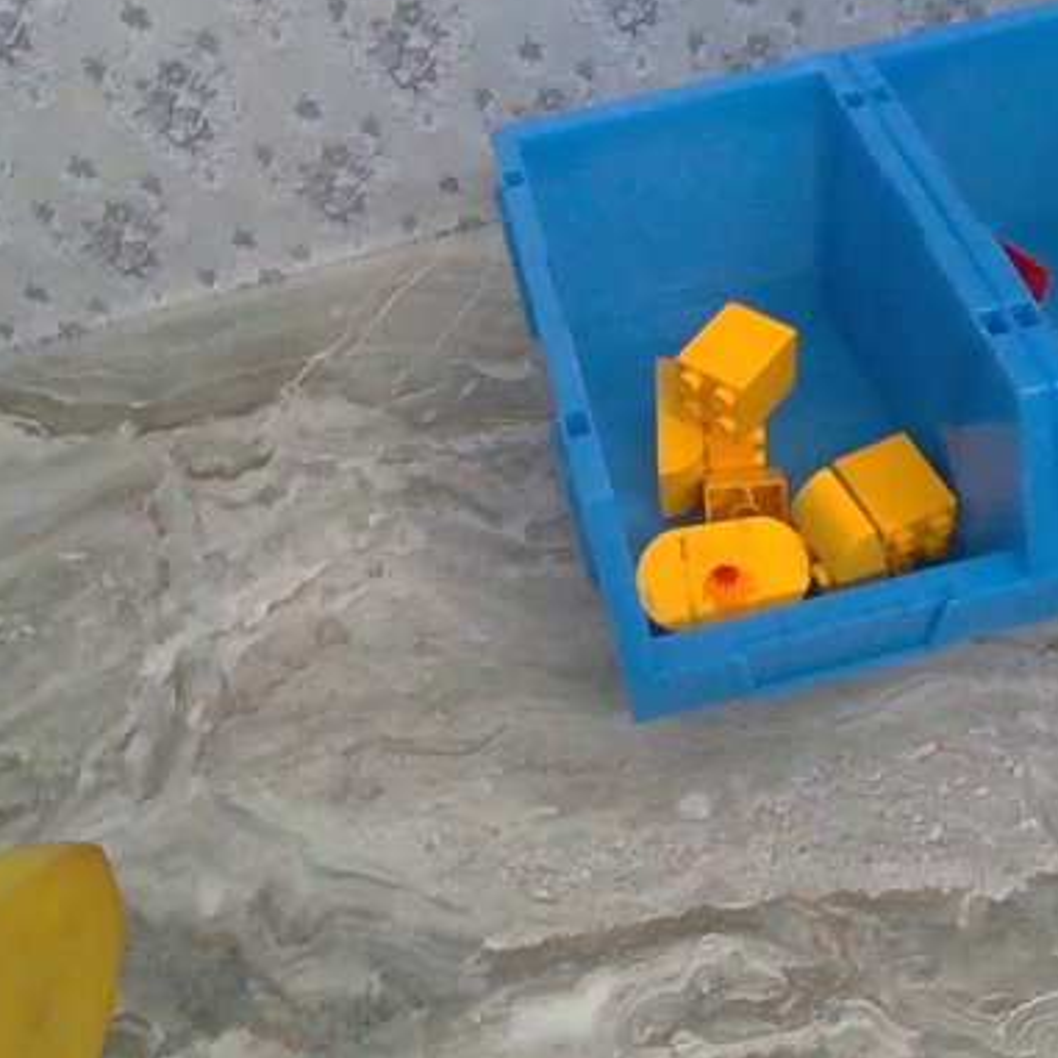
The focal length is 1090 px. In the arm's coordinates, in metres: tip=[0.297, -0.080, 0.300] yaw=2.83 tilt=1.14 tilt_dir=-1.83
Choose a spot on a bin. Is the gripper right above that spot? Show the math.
Bin: at (815, 656)
Where the gripper would land: below the picture
Offset right in the picture ~ 0.040 m
Offset up in the picture ~ 0.163 m
Picture right, in the arm's axes = (cos(yaw), sin(yaw)) = (cos(2.83), sin(2.83)) = (-0.952, 0.307)
Picture up, in the arm's axes = (-sin(yaw), cos(yaw)) = (-0.307, -0.952)
Move = offset right * picture right + offset up * picture up = 0.040 * (-0.952, 0.307) + 0.163 * (-0.307, -0.952) = (-0.088, -0.143) m
Goal = tip + move = (0.297, -0.080) + (-0.088, -0.143) = (0.209, -0.223) m
Length of the move = sqrt((-0.088)**2 + (-0.143)**2) = 0.168 m
Lined up (within 0.02 m)? 0.168 >= 0.02, so no
